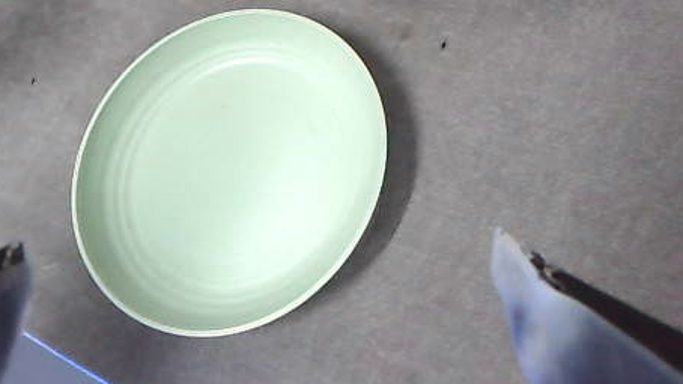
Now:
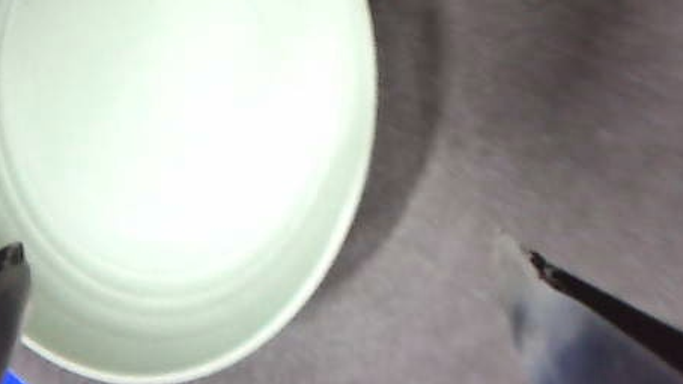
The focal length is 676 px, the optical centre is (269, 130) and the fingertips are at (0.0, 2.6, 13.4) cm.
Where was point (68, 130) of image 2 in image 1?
[178, 197]
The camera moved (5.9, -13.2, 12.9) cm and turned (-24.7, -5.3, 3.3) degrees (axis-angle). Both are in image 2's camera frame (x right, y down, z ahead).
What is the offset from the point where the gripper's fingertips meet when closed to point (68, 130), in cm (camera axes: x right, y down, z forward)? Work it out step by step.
Match in image 1: (178, 197)
Lens distortion: small
Without the rotation = (178, 197) rotated by (24.7, 5.3, -3.3) degrees = (234, -99)
Disparity in y = -99 − 130 = -229 px
Pixels from centre = -99 − 130 = -229 px
Depth = (focal length × move down − pixels from centre × move ahead) / disparity = (676 × (-13.2) − (-229) × 12.9) / (-229) = (-8923.2 − (-2954.1)) / (-229) = -5969.1 / (-229) = 26.1 cm
Right of the camera = (x − centre x) × depth / focal length = (68 − 269) × 26.1 / 676 = -7.8 cm
Down from the camera = (y − centre y) × depth / focal length = (130 − 130) × 26.1 / 676 = 0.0 cm
From the fingertips = (right, down, depth) − fingertips = (-7.8, 0.0, 26.1) − (0.0, 2.6, 13.4) = (-7.8, -2.6, 12.7) cm
Would closing now pinch that exact spot? no
